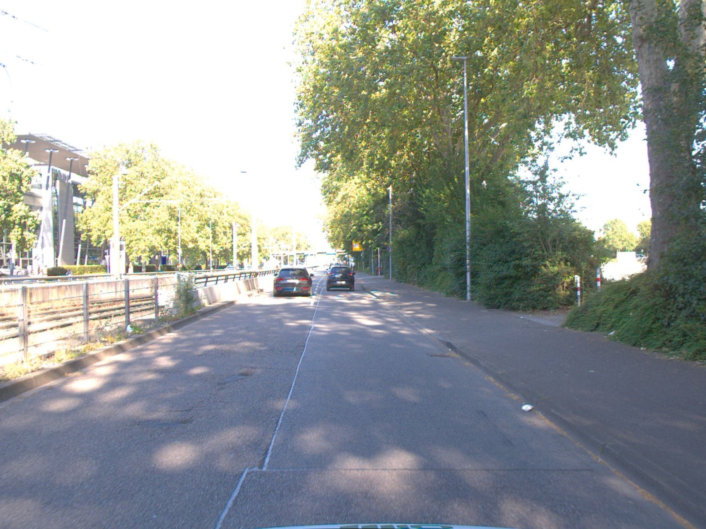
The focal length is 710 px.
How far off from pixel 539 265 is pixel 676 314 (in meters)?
9.19

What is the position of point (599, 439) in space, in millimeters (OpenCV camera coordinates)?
(2137, 1448, 6171)

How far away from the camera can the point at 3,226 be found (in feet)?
207

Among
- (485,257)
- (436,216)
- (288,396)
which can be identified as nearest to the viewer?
(288,396)

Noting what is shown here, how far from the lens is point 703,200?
1073 centimetres

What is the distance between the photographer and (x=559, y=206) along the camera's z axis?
19.1m

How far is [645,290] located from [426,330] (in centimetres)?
670

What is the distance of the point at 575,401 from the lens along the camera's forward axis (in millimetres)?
7622

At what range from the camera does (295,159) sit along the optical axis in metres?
34.2

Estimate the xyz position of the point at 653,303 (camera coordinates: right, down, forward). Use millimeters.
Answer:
(4893, 605, 11569)

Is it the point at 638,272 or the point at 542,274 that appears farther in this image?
the point at 542,274

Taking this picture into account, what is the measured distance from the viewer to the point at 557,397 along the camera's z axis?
26.1 ft

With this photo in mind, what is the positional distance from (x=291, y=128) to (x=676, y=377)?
3151 cm

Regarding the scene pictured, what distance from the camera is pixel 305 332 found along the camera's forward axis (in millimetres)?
16903

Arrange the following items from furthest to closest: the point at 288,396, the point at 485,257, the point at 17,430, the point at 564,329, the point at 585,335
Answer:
the point at 485,257, the point at 564,329, the point at 585,335, the point at 288,396, the point at 17,430

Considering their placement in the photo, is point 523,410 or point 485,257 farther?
point 485,257

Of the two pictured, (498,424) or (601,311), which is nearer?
(498,424)

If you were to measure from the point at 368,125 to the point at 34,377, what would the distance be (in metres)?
34.0

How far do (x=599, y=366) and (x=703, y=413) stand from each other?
3.17 m

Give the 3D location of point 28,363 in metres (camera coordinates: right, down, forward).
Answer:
(-4.49, 1.31, 9.91)

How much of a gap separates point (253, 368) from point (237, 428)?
393 centimetres

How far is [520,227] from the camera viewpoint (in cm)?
2032

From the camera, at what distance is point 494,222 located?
855 inches
